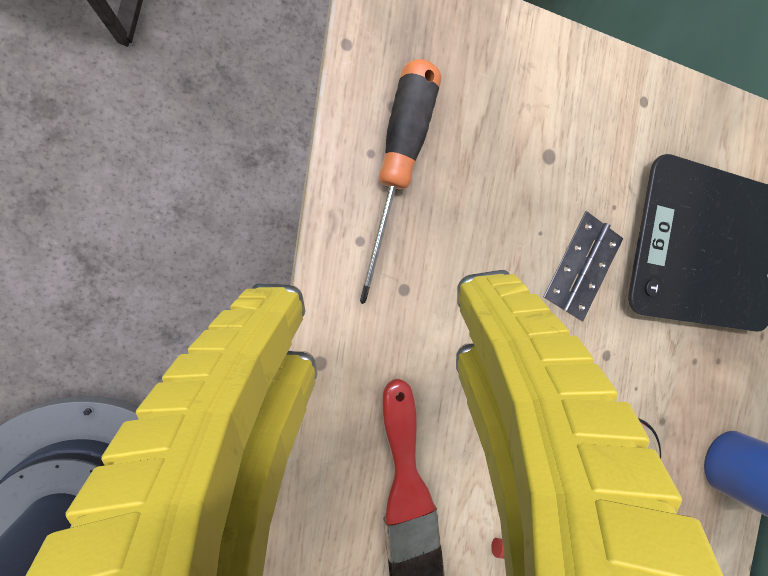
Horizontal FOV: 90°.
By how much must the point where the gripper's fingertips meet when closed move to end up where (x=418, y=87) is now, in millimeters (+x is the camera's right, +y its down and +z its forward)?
(28, -176, 158)

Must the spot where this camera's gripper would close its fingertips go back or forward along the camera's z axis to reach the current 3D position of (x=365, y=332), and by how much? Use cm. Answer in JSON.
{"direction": "forward", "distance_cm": 19.5}

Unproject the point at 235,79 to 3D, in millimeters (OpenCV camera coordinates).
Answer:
(-427, -599, 1107)

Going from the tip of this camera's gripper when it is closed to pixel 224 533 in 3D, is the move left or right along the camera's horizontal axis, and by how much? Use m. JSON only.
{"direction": "left", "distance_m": 0.037}

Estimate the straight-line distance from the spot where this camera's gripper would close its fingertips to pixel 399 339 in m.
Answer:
0.207

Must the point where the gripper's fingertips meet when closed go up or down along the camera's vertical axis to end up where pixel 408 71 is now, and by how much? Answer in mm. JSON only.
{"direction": "up", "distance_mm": 190}

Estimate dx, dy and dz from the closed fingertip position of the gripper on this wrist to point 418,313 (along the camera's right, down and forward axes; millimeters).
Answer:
(32, 5, 208)

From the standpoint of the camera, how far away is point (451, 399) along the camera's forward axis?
1.215 feet

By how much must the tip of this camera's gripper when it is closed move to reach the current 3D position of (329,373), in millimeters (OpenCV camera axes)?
(-47, 56, 189)

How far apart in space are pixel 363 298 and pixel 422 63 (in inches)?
7.62

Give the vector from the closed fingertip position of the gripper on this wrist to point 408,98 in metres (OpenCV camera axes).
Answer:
(0.020, -0.168, 0.159)

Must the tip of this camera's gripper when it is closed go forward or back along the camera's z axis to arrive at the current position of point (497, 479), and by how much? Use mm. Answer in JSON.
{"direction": "back", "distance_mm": 43}

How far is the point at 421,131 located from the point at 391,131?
0.024 metres

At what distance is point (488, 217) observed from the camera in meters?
0.365

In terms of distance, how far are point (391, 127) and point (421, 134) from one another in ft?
0.082

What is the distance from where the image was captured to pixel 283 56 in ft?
3.733

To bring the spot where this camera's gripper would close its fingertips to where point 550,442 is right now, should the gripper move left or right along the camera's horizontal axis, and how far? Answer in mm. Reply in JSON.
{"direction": "right", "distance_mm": 32}

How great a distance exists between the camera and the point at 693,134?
1.404 feet

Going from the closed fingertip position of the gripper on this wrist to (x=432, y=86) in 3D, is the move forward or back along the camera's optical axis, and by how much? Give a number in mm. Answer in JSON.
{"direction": "forward", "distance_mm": 163}

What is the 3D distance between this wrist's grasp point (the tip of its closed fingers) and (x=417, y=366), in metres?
0.221
